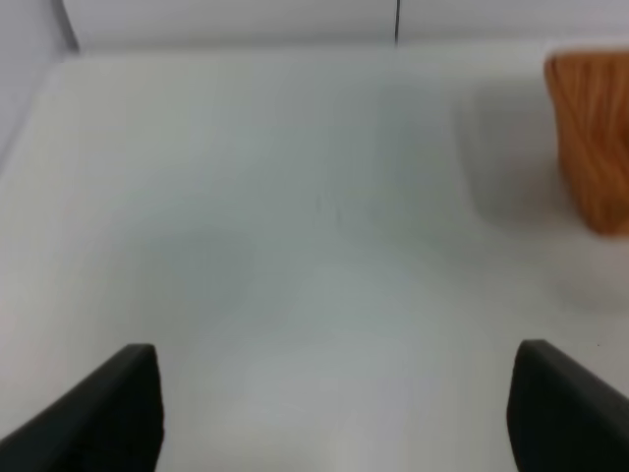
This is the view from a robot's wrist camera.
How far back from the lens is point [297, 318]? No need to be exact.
47 cm
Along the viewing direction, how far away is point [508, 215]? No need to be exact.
53 cm
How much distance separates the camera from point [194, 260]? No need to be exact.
51 cm
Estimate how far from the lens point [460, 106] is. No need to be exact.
64 cm
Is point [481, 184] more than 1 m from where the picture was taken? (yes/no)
no
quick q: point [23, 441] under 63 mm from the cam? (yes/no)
no
